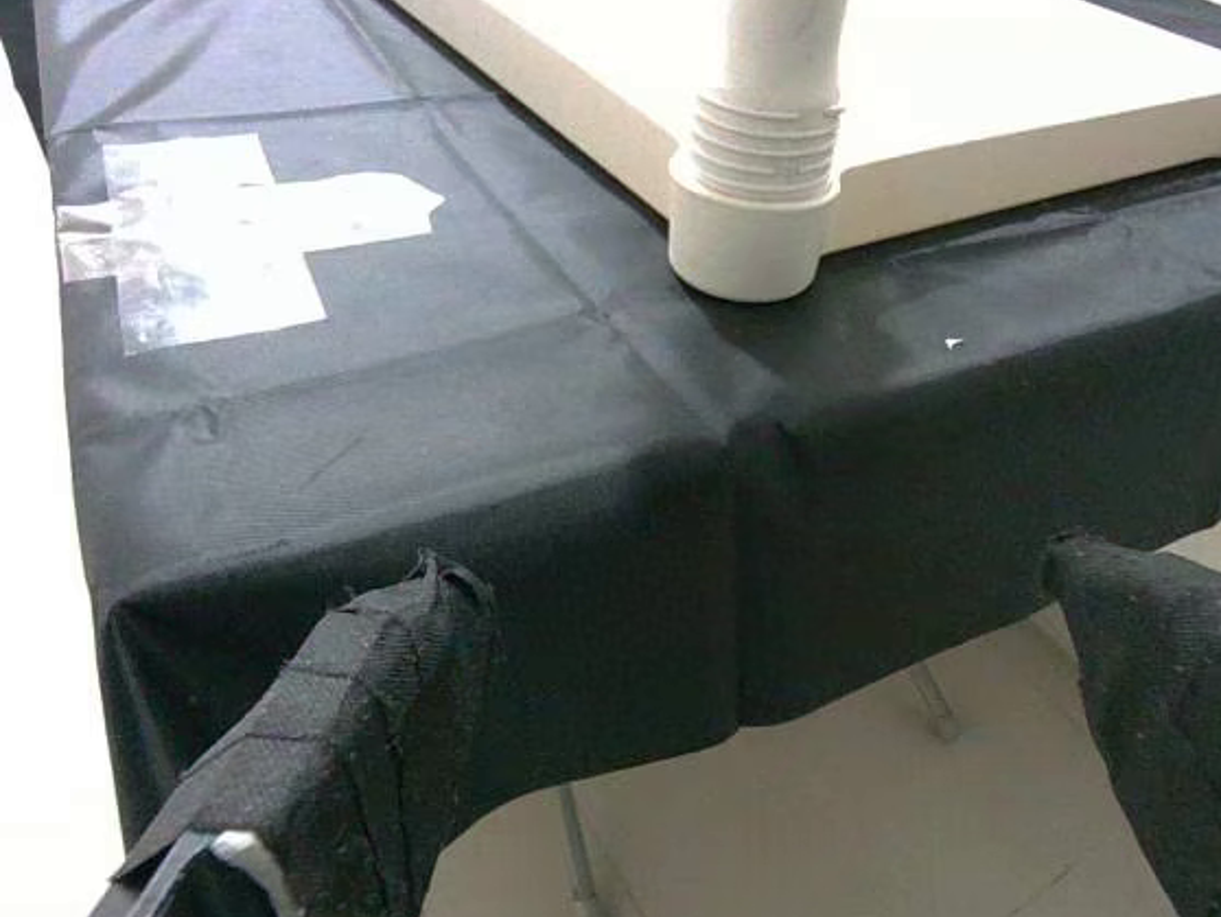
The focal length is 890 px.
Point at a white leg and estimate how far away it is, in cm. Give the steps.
Position in the image: (756, 189)
Edge pixels: (691, 136), (833, 144)
Size in the image = √((833 - 691)² + (144 - 136)²) = 142 px
Real size ≈ 4.7 cm
Depth = focal length · real size / size in the image = 890 · 4.7 / 142 = 29.5 cm
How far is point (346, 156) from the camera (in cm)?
35.3
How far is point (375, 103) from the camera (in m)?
0.395
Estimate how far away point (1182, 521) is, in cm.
39.9
